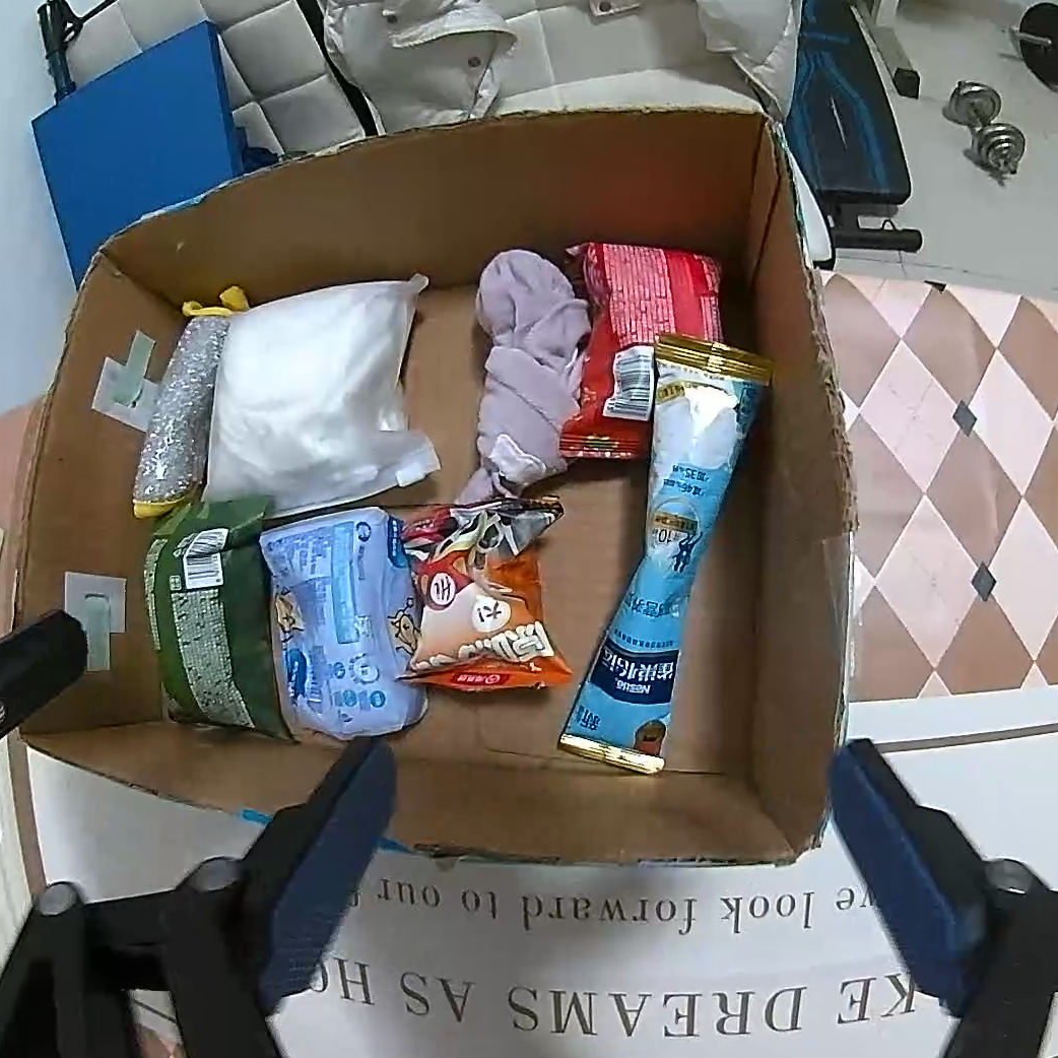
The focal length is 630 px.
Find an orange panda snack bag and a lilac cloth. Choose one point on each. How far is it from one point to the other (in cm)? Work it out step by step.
Orange panda snack bag: at (475, 571), depth ≈ 21.8 cm
Lilac cloth: at (532, 315), depth ≈ 23.1 cm
Difference in the image plane ≈ 10.1 cm
Depth difference = 23.1 - 21.8 = 1.3 cm
Distance = √(difference in the image plane² + depth difference²) = √(10.1² + 1.3²) = 10.2 cm
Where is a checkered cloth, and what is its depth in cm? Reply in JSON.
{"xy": [1034, 503], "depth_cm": 24.4}
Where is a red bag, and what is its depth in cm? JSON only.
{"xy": [645, 295], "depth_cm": 22.2}
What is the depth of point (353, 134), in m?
0.648
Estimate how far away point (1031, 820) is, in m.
0.226
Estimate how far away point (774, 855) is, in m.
0.148
